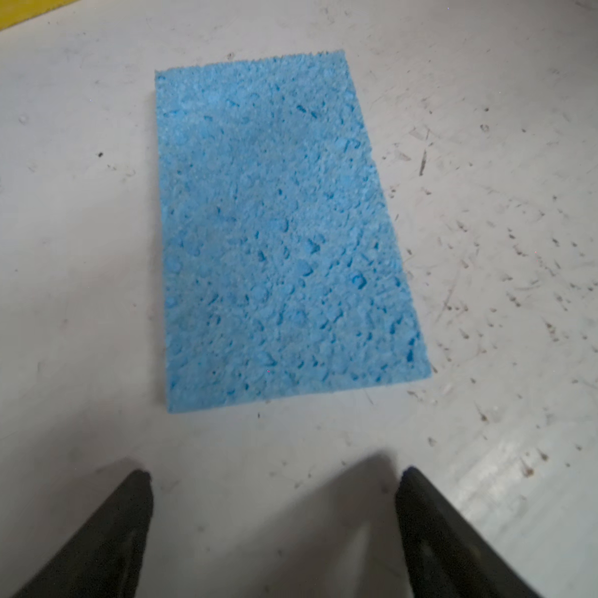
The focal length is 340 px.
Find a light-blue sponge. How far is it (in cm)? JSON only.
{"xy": [291, 316], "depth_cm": 10.1}
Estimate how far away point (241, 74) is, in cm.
12.9
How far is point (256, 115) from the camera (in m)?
0.123
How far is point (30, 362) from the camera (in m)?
0.111
